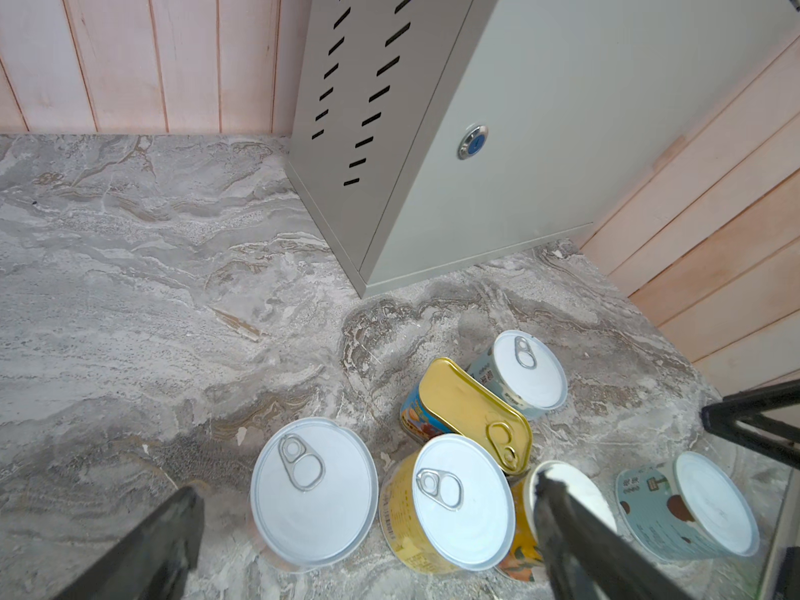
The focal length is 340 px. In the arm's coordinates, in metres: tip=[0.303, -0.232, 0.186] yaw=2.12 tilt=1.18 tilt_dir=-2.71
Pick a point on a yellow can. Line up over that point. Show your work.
Yellow can: at (447, 521)
Going straight down, the gripper lands at: (299, 555)
Error right in the picture ≈ 0.091 m
Error up in the picture ≈ 0.019 m
Picture right, in the arm's axes = (cos(yaw), sin(yaw)) = (cos(2.12), sin(2.12)) = (-0.522, 0.853)
Picture up, in the arm's axes = (-sin(yaw), cos(yaw)) = (-0.853, -0.522)
Move = error right * picture right + error up * picture up = 0.091 * (-0.522, 0.853) + 0.019 * (-0.853, -0.522) = (-0.064, 0.068) m
Target = tip + move = (0.303, -0.232) + (-0.064, 0.068) = (0.239, -0.164) m
Distance to move = sqrt((-0.064)^2 + 0.068^2) = 0.093 m
Lined up before the move (within 0.02 m)? 0.093 >= 0.02, so no
